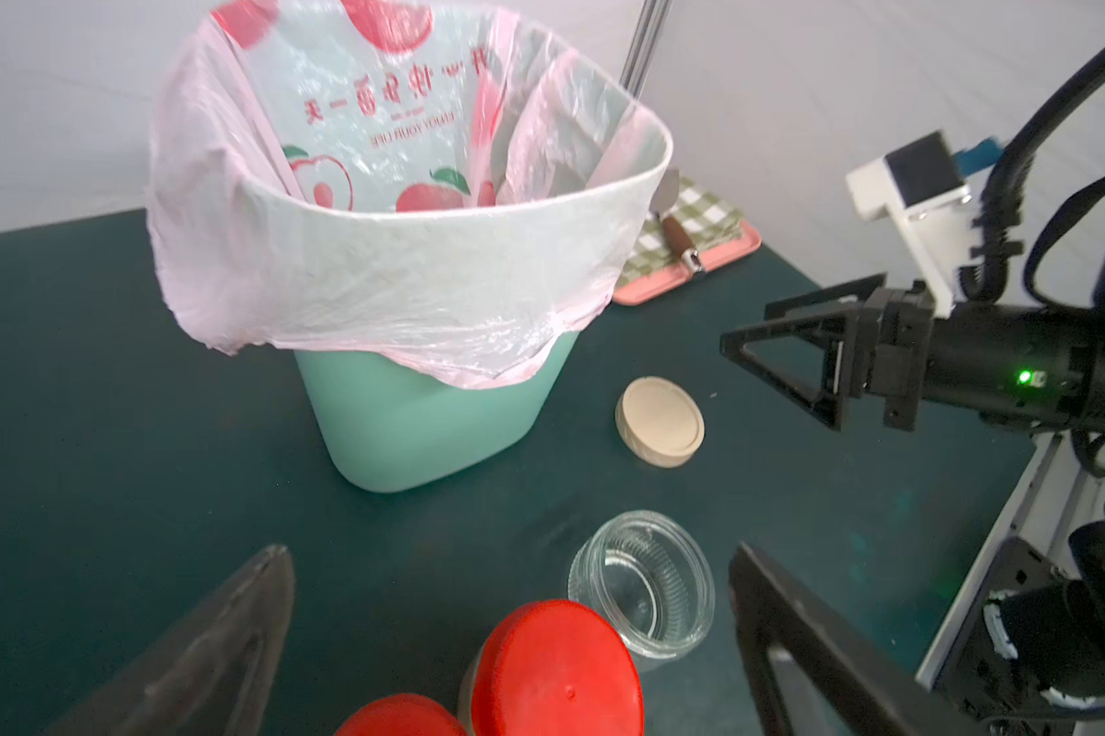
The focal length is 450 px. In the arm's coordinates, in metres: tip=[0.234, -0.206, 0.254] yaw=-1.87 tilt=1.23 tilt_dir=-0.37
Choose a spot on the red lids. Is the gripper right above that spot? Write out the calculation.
Red lids: pixel (557, 663)
Where the gripper would land: (438, 706)
Error right in the picture ≈ 0.041 m
Error up in the picture ≈ 0.002 m
Picture right, in the arm's axes = (cos(yaw), sin(yaw)) = (cos(-1.87), sin(-1.87)) = (-0.295, -0.956)
Picture up, in the arm's axes = (-sin(yaw), cos(yaw)) = (0.956, -0.295)
Move = error right × picture right + error up × picture up = 0.041 × (-0.295, -0.956) + 0.002 × (0.956, -0.295) = (-0.010, -0.040) m
Goal = tip + move = (0.234, -0.206) + (-0.010, -0.040) = (0.224, -0.246) m
Length of the move = √((-0.010)² + (-0.040)²) = 0.041 m
Lined up (within 0.02 m)? 0.041 ≥ 0.02, so no
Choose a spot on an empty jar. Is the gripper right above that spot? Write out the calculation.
Empty jar: pixel (640, 586)
Where the gripper would land: (438, 706)
Error right in the picture ≈ 0.145 m
Error up in the picture ≈ 0.067 m
Picture right, in the arm's axes = (cos(yaw), sin(yaw)) = (cos(-1.87), sin(-1.87)) = (-0.295, -0.956)
Picture up, in the arm's axes = (-sin(yaw), cos(yaw)) = (0.956, -0.295)
Move = error right × picture right + error up × picture up = 0.145 × (-0.295, -0.956) + 0.067 × (0.956, -0.295) = (0.021, -0.158) m
Goal = tip + move = (0.234, -0.206) + (0.021, -0.158) = (0.255, -0.364) m
Length of the move = √(0.021² + (-0.158)²) = 0.159 m
Lined up (within 0.02 m)? 0.159 ≥ 0.02, so no
